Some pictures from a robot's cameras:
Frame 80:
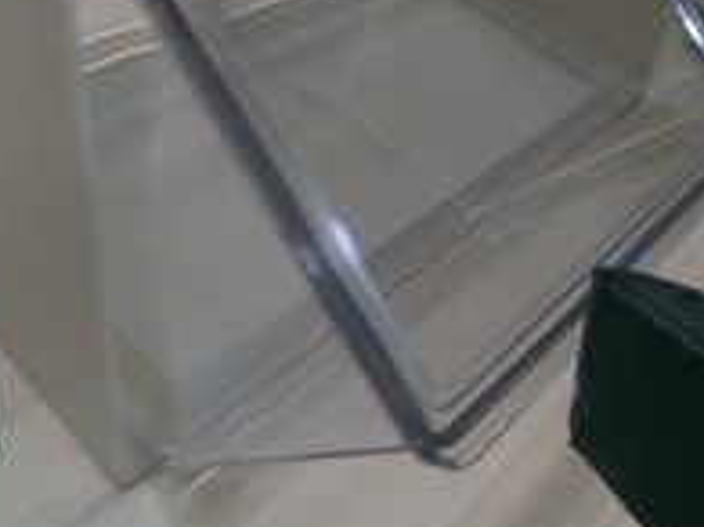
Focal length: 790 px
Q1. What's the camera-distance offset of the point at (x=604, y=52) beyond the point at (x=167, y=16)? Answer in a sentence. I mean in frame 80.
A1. My estimate is 9.5 in.

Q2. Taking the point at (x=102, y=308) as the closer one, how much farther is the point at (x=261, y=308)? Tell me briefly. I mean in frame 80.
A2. 2.9 in more distance.

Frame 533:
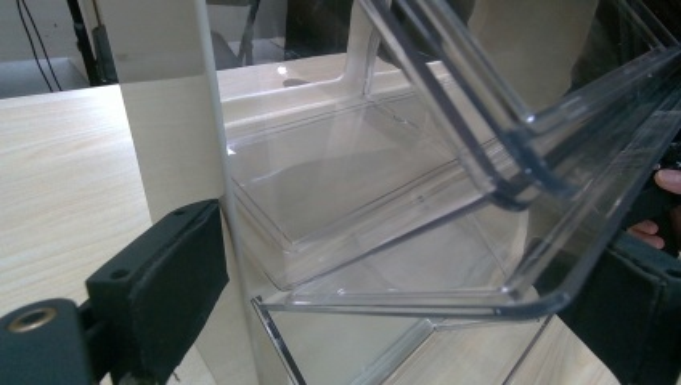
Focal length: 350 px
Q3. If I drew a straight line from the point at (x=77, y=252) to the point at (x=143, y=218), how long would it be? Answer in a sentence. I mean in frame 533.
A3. It's about 1.9 in.

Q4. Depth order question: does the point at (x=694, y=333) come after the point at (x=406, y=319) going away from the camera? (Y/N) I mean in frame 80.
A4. N

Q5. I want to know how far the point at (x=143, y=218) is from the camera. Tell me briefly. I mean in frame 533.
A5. Roughly 10.9 in.

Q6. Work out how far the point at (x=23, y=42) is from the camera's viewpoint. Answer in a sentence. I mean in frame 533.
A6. It's 45.7 in away.

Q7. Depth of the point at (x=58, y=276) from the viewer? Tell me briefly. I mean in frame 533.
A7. 9.0 in or so.

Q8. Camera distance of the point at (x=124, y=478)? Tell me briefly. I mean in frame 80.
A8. Maybe 6.3 in.

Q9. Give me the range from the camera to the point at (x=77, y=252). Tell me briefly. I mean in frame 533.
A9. About 9.6 in from the camera.

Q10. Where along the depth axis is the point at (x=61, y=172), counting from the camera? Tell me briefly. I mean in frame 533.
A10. Roughly 11.7 in.

